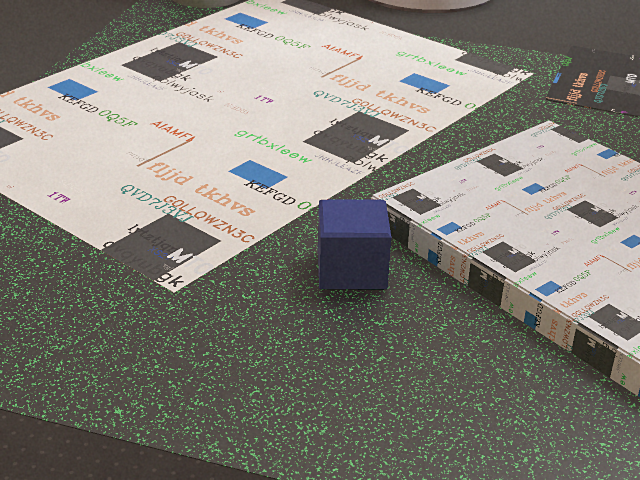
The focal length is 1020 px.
(1) Estimate the camera's range to the block seen at (353, 244). [cm] Answer in a sentence.
Solution: It's roughly 41.4 cm from the lens.
(2) does the point at (540, 423) sit closer to the lens than the point at (611, 168) does
Reply YES or NO.
Solution: YES
(3) Which is nearest the camera out of the point at (432, 302) and the point at (30, 0)? Tell me briefly.
Solution: Should be the point at (432, 302).
(4) Taking depth into account, what's the distance between the point at (540, 423) and the block seen at (353, 244)? [cm] Tell me briefly.
Solution: About 10.4 cm apart.
(5) Depth reading at the point at (377, 70)? [cm] Tell me briefly.
Solution: Roughly 61.4 cm from the viewpoint.
(6) How far into the scene is the point at (353, 69), counting from the camera? [cm] Tell me briefly.
Solution: About 61.4 cm from the camera.
(7) Depth to the point at (537, 328), please. [cm] Answer in a sentence.
Solution: It's 40.7 cm away.
(8) Can you measure the point at (611, 168) to the point at (432, 302)? [cm] Tell me briefly.
Solution: About 13.0 cm, straight-line.
